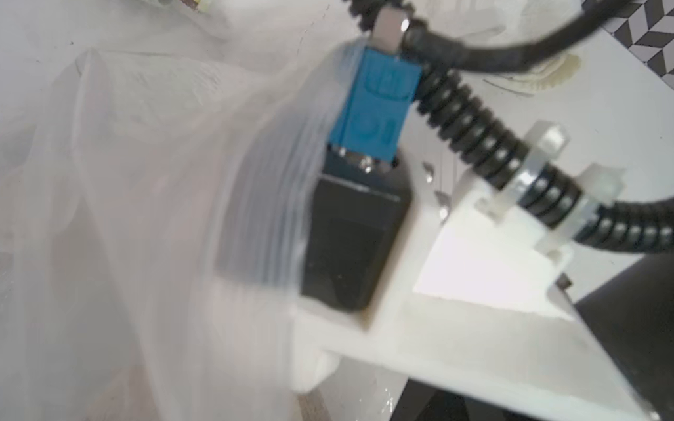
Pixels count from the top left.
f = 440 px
In three-dimensional space, how far apart are point x=630, y=152 and point x=395, y=37 (centimetres)? A rough figure will do. Tell me briefly. -> Roughly 42 centimeters in a straight line.
In three-dimensional space, how far apart are point x=112, y=10 and point x=668, y=284 (centimetres)? A rough figure will do. Tell me briefly. -> Roughly 34 centimeters in a straight line.
In three-dimensional space, how far apart are point x=447, y=61 and point x=46, y=113 (centimetres)? A rough figure will do. Tell me briefly. -> Roughly 27 centimeters in a straight line.
Depth-wise, which is further back, point x=46, y=113 or point x=395, y=37? Tell me briefly. -> Point x=46, y=113 is the farther one.
